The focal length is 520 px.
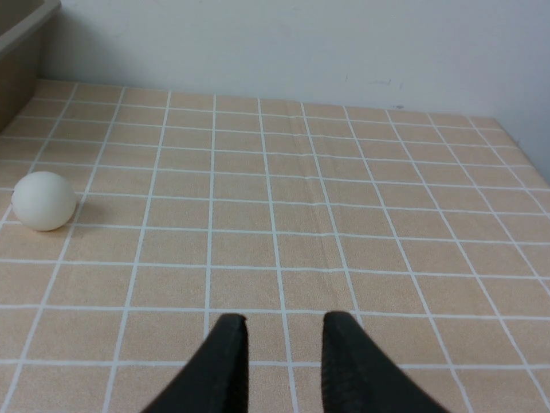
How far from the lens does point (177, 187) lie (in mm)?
421

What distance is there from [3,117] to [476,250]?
40.6 cm

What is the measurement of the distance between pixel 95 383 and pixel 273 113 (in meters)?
0.35

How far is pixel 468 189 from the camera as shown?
0.47 metres

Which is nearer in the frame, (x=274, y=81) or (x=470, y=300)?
(x=470, y=300)

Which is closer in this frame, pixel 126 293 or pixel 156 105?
pixel 126 293

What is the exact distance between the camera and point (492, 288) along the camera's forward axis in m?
0.36

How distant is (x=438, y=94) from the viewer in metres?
0.59

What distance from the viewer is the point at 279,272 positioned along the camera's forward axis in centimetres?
35.1

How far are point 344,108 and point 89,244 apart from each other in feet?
1.11

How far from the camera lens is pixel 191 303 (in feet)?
1.05

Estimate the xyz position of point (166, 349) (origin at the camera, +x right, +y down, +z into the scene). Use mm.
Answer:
(-61, 80, 289)

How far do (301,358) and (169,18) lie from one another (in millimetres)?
381

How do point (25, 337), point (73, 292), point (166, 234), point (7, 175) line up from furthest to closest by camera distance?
1. point (7, 175)
2. point (166, 234)
3. point (73, 292)
4. point (25, 337)

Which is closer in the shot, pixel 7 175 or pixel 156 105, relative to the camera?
pixel 7 175

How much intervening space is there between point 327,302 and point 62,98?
354 mm

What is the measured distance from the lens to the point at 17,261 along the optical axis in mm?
332

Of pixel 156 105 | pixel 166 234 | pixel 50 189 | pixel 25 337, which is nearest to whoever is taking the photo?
pixel 25 337

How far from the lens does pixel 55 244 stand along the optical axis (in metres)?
0.35

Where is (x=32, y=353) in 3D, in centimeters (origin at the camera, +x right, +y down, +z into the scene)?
(-13.0, 7.9, 27.8)

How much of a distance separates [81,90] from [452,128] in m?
0.40

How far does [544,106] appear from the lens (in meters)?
0.60

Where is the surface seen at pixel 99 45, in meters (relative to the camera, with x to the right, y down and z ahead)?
(-0.182, -0.167, 0.542)
